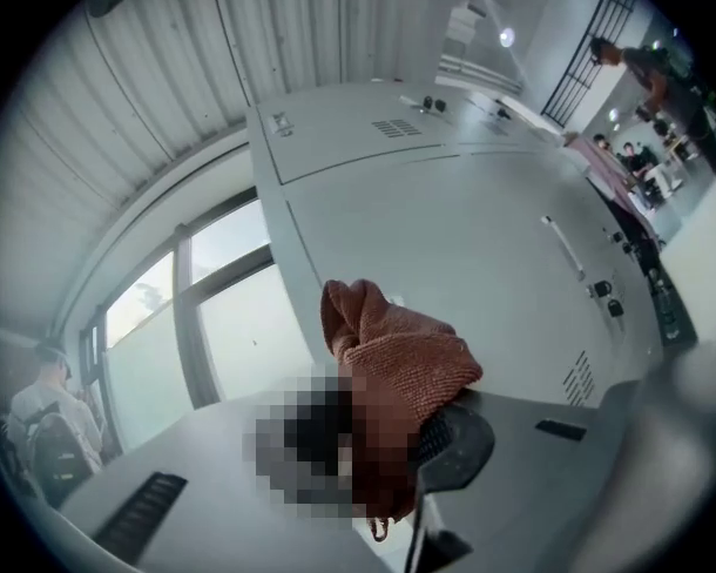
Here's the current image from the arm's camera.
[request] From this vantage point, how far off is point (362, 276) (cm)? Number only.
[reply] 14.4
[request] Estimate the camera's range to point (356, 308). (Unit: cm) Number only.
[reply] 10.2
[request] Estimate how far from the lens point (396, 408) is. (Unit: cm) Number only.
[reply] 6.8
